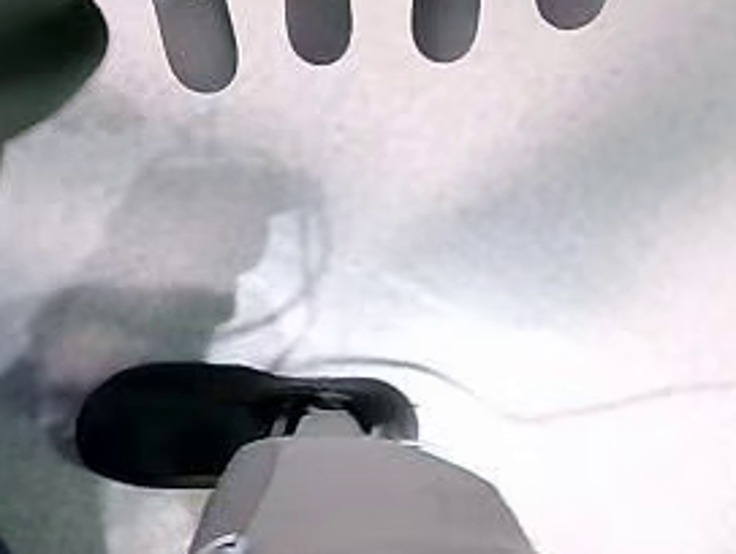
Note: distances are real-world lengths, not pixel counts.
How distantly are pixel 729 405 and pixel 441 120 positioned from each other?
0.263 meters

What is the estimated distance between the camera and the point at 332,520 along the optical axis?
265mm

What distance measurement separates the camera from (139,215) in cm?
53.4

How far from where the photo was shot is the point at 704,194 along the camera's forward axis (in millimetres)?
568

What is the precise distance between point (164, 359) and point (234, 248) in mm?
82

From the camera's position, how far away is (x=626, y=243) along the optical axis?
562mm

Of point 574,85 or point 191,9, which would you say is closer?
point 191,9

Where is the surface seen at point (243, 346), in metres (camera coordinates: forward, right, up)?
(0.540, -0.078, -0.043)

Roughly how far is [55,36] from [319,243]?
18.95 inches

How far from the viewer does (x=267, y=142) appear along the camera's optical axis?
54.5 cm

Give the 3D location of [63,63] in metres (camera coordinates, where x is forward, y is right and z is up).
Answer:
(0.067, -0.024, 0.017)

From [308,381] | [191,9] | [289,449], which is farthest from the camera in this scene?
[308,381]

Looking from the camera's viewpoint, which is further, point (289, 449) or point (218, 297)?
point (218, 297)

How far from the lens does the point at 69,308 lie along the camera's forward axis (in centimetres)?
53.1

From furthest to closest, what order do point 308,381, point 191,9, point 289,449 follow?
point 308,381 → point 289,449 → point 191,9

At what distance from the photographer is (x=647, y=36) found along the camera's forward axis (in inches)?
22.48

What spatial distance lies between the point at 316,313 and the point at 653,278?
221mm

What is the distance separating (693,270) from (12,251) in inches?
17.12

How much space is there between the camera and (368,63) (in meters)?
0.554

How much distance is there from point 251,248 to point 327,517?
11.64 inches

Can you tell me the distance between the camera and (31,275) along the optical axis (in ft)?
1.733

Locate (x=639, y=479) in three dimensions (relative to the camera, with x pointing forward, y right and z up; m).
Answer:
(0.555, 0.174, -0.129)

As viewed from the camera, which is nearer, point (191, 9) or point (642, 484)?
point (191, 9)
